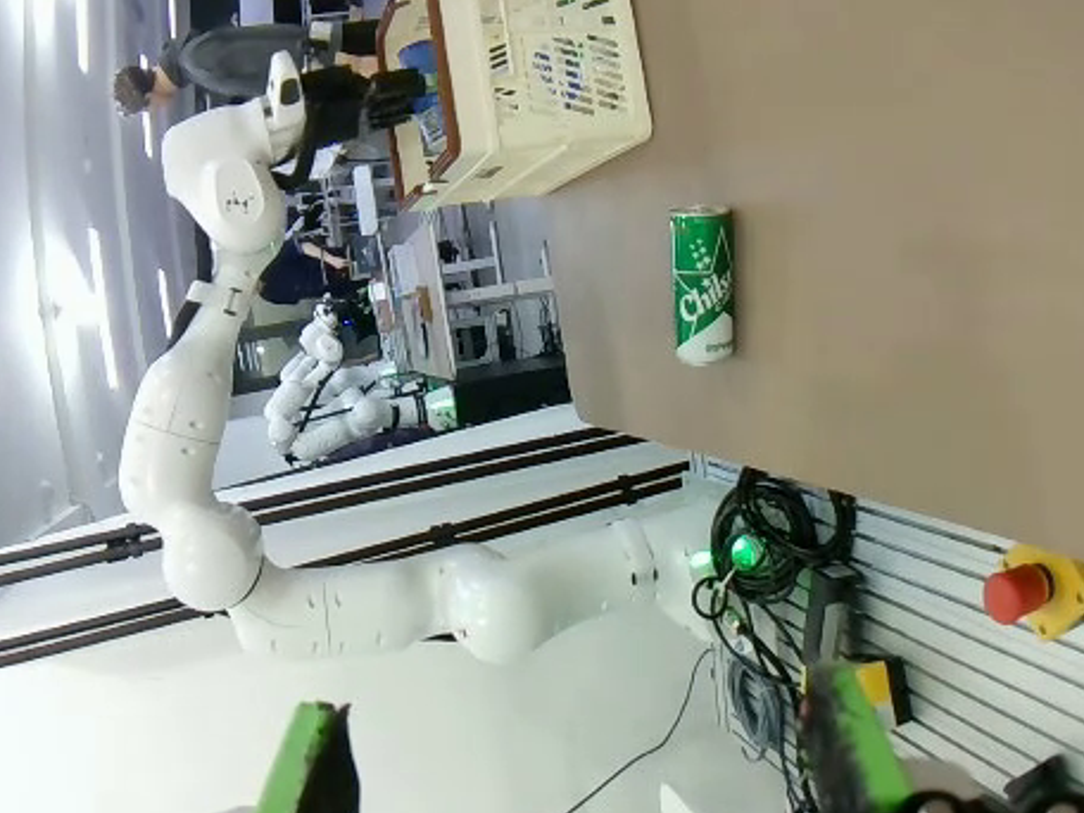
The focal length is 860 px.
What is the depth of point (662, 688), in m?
2.084
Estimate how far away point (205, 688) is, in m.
1.674
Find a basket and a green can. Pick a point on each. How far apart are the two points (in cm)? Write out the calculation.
Basket: pixel (519, 3), depth ≈ 73.0 cm
Green can: pixel (697, 229), depth ≈ 69.4 cm
Difference in the image plane ≈ 28.8 cm
Depth difference = 73.0 - 69.4 = 3.6 cm
Straight-line distance = sqrt(difference in the image plane^2 + depth difference^2) = sqrt(28.8^2 + 3.6^2) = 29.0 cm
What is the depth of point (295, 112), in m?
0.859
